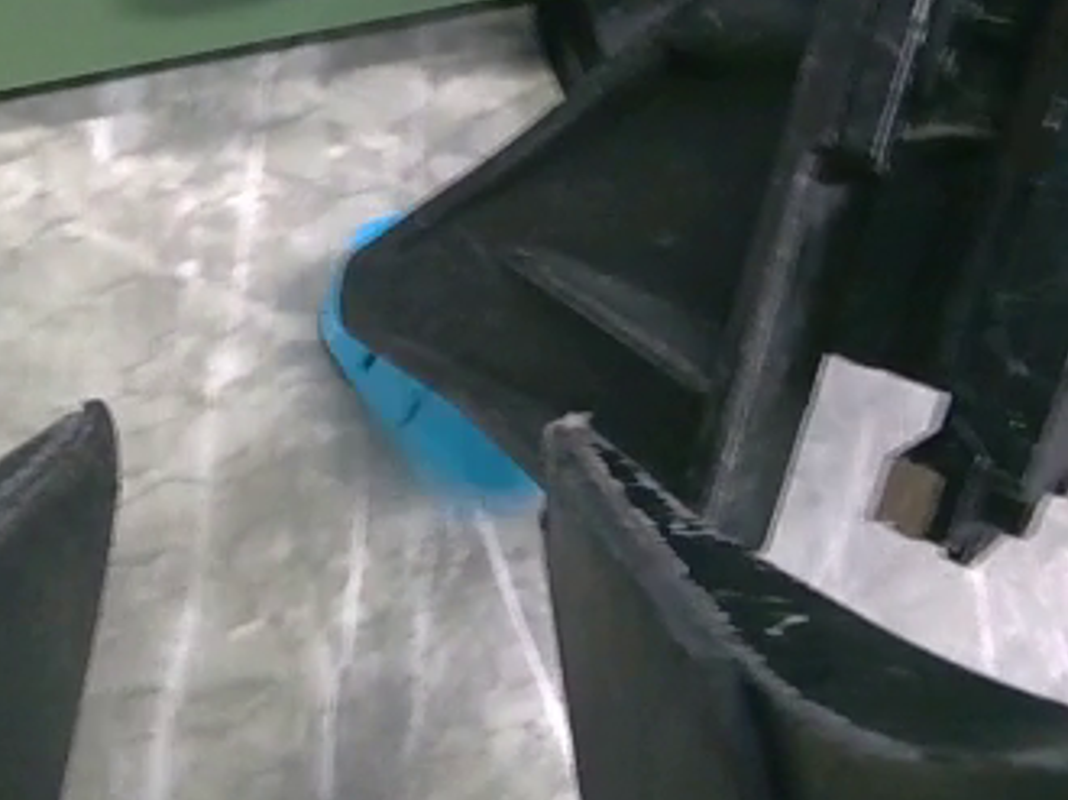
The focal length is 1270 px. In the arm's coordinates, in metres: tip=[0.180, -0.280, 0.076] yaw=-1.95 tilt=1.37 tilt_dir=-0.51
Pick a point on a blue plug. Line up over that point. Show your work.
Blue plug: at (451, 451)
Where the gripper would land: (109, 554)
Offset right in the picture ≈ 0.049 m
Offset up in the picture ≈ 0.021 m
Picture right, in the arm's axes = (cos(yaw), sin(yaw)) = (cos(-1.95), sin(-1.95)) = (-0.370, -0.929)
Picture up, in the arm's axes = (-sin(yaw), cos(yaw)) = (0.929, -0.370)
Move = offset right × picture right + offset up × picture up = 0.049 × (-0.370, -0.929) + 0.021 × (0.929, -0.370) = (0.001, -0.053) m
New position = tip + move = (0.180, -0.280) + (0.001, -0.053) = (0.181, -0.333) m
Distance to move = √(0.001² + (-0.053)²) = 0.053 m
Lined up before moving (within 0.02 m)? 0.053 ≥ 0.02, so no
